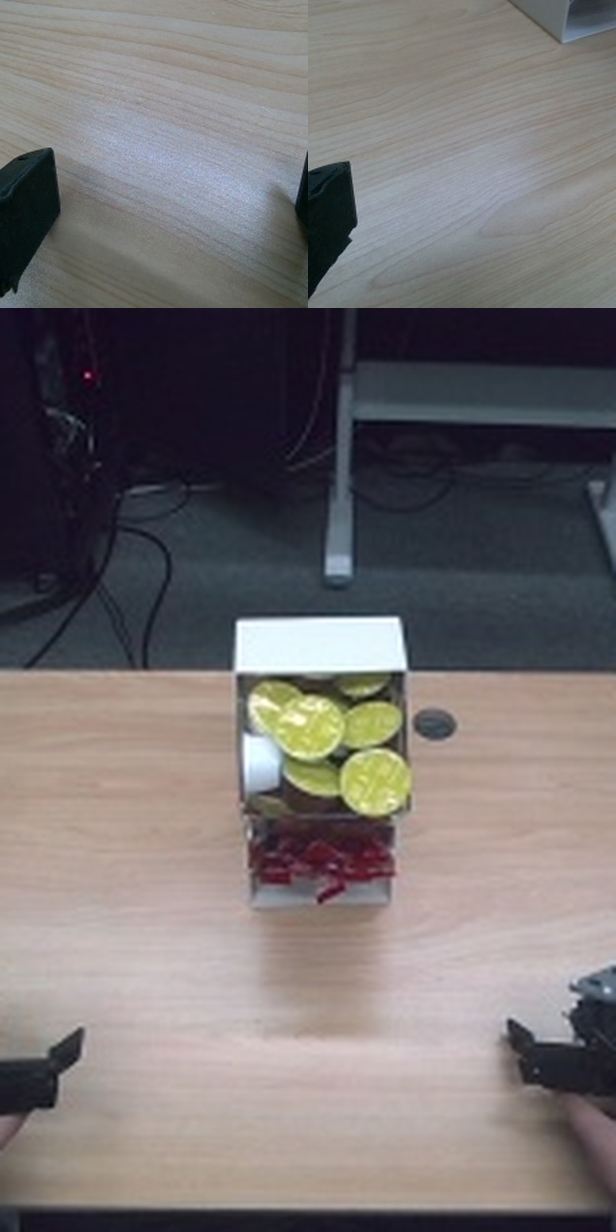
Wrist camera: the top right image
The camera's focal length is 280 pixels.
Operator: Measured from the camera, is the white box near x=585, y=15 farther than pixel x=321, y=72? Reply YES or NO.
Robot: YES
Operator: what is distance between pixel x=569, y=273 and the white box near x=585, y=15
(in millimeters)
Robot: Straight line: 273 mm.
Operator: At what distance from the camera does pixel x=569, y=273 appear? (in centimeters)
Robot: Maybe 14.3 cm.
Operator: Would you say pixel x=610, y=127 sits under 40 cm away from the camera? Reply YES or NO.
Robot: YES
